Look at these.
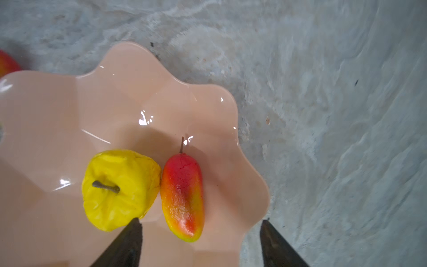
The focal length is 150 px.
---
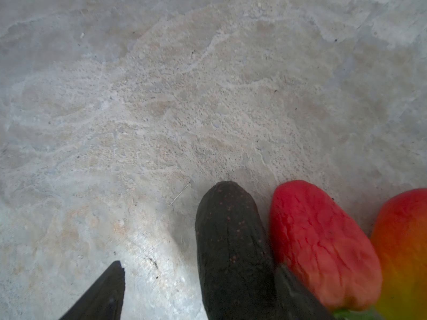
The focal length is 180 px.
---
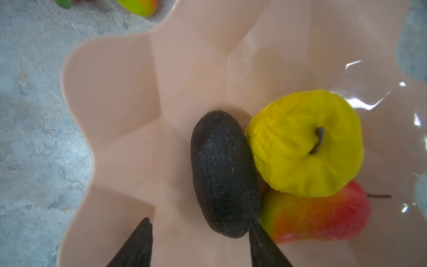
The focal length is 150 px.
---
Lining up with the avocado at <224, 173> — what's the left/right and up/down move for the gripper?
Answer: Roughly 1 cm to the right and 2 cm up.
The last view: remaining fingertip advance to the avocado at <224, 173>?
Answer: 2 cm from the fingertips.
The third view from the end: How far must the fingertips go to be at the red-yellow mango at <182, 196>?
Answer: It measures 6 cm.
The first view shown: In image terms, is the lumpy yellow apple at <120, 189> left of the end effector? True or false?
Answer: true
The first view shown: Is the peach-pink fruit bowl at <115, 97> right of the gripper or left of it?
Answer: I'm going with left.
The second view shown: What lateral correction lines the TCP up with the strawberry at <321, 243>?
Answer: Looks like 6 cm to the right.
